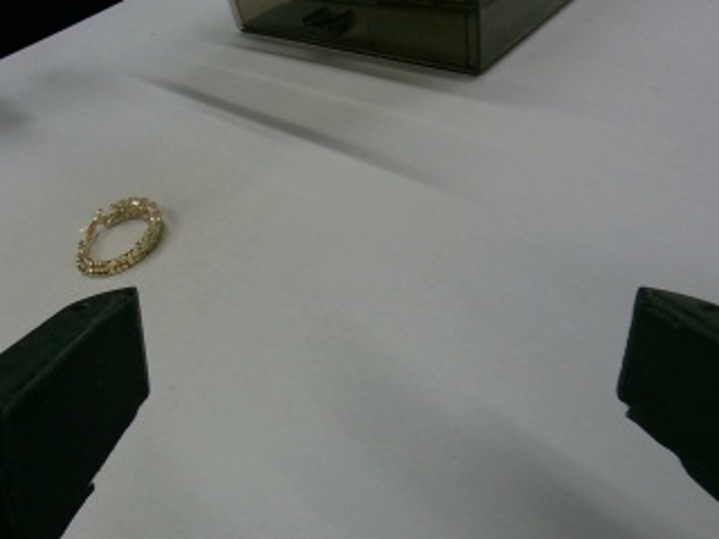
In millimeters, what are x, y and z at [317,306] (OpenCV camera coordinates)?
(-15, 14, 179)

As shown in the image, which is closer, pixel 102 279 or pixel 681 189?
pixel 681 189

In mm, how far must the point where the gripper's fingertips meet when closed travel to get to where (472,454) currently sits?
53

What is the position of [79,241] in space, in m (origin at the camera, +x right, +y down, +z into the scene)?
(-0.142, -0.014, 0.240)

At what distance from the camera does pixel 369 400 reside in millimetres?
149

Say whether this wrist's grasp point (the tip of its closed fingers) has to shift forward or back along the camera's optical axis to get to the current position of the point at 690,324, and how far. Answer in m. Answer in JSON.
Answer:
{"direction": "back", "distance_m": 0.036}

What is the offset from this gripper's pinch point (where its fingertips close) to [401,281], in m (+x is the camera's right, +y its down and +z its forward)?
(0.012, -0.004, 0.067)

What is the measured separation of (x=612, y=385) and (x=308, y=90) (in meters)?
0.24

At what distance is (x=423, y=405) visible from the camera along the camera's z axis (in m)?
0.14

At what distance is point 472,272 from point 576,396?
55mm

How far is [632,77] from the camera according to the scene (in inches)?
9.51

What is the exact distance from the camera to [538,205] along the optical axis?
194 mm

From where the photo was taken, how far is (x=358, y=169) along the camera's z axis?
234 millimetres

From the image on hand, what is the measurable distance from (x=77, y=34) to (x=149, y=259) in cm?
43.0

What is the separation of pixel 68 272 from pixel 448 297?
0.18 m

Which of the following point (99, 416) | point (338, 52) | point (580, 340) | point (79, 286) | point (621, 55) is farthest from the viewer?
point (338, 52)

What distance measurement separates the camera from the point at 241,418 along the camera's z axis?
153 millimetres

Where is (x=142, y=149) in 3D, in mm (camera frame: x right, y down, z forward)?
(-134, -74, 295)

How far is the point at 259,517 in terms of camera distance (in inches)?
5.15

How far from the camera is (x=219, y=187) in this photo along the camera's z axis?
247 millimetres

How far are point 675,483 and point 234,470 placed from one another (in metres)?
0.11

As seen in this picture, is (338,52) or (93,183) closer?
(93,183)

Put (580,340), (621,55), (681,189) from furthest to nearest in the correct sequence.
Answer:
(621,55) → (681,189) → (580,340)

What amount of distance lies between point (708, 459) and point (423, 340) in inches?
3.55

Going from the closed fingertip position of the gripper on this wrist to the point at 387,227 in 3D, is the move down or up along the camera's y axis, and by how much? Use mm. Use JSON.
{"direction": "up", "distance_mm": 26}

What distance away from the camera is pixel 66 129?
0.34m

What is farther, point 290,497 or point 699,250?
point 699,250
